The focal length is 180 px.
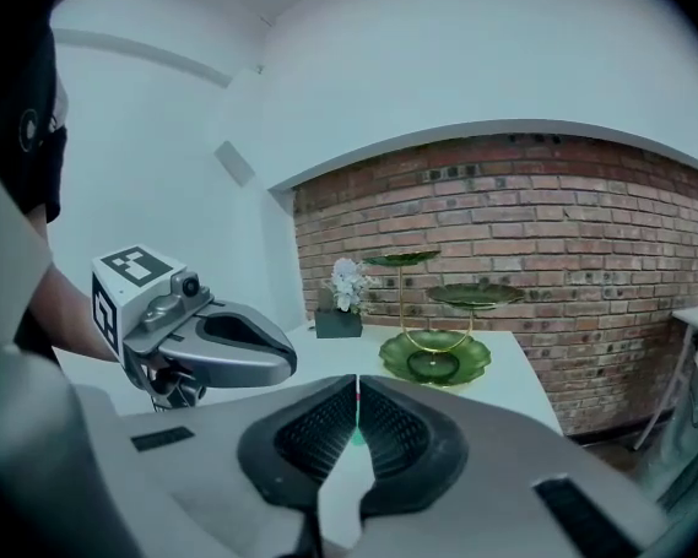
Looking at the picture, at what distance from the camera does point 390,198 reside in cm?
70.9

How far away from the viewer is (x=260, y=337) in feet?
0.482

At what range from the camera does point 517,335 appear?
1.736ft

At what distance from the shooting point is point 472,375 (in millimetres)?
281

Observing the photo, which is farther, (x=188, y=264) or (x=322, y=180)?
(x=322, y=180)

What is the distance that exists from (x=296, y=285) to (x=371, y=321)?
44.4 centimetres

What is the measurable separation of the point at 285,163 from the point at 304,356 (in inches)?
31.49

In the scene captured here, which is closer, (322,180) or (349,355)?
(349,355)

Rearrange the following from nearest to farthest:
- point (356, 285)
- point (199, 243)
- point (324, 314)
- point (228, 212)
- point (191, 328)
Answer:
point (191, 328) → point (356, 285) → point (324, 314) → point (199, 243) → point (228, 212)

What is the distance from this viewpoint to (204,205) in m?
0.701

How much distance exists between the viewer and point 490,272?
564 mm

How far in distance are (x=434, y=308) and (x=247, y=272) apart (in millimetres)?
808

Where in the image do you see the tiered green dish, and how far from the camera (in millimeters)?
[434, 358], 398 millimeters

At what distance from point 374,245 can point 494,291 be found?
1.668ft

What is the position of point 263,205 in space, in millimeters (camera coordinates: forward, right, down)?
(826, -415, -353)

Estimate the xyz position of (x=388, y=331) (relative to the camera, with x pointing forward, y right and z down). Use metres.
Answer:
(0.627, 0.136, 0.185)

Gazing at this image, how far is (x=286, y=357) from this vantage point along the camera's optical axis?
5.29 inches

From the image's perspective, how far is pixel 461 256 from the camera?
2.001ft
